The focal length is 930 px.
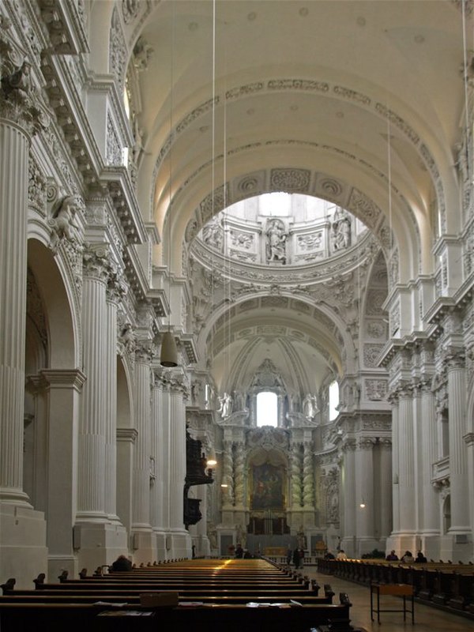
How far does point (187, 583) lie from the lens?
10.0 meters

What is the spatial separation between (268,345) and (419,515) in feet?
96.4

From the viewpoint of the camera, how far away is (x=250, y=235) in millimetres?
46344

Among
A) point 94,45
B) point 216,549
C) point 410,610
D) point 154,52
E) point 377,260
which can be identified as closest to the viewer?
point 410,610

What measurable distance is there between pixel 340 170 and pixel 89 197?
15617 millimetres

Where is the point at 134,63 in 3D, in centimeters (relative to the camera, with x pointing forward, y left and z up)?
(2303, 252, 623)

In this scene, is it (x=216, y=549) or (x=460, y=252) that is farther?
(x=216, y=549)

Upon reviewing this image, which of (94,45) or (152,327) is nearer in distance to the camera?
(94,45)

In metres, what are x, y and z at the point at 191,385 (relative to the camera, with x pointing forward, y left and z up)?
(42.47, 2.07, -3.14)

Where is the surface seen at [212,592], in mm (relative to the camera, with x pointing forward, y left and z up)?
(8125, 217, -2403)

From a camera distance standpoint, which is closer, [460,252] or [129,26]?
[129,26]

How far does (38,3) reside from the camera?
12.8m

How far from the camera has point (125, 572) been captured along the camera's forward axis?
1402 centimetres

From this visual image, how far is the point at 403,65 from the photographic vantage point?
2484cm

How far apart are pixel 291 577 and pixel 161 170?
18.7m

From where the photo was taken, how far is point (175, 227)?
3212 centimetres

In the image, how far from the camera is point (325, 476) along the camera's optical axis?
56469 mm

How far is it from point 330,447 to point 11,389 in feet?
152

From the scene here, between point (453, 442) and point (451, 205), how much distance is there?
22.3ft

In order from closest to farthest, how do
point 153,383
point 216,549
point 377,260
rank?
point 153,383 → point 377,260 → point 216,549

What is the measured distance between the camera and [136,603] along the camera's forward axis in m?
7.10

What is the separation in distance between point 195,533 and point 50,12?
36413 mm

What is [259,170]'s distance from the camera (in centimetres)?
3291
